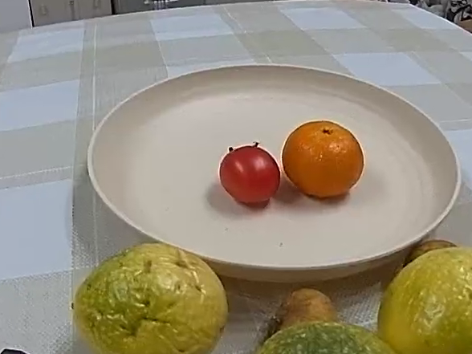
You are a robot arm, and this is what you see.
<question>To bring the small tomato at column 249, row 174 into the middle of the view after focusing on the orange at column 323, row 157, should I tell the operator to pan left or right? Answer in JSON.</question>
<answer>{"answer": "left"}</answer>
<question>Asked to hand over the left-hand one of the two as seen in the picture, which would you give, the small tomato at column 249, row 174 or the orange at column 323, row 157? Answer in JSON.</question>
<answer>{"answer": "the small tomato"}</answer>
